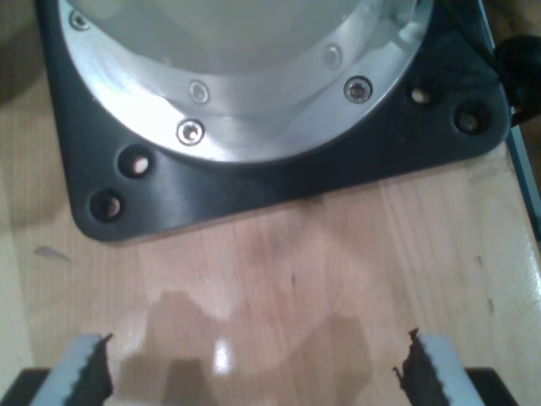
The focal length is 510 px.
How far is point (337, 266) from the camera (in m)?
0.167
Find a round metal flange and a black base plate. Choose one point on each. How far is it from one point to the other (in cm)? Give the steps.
Round metal flange: at (265, 110), depth ≈ 15.8 cm
Black base plate: at (404, 137), depth ≈ 16.5 cm
Offset across the image ≈ 4.5 cm
Depth offset = 16.5 − 15.8 = 0.7 cm
Total distance = √(offset across the image² + depth offset²) = √(4.5² + 0.7²) = 4.6 cm
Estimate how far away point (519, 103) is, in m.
0.164
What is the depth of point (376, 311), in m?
0.165
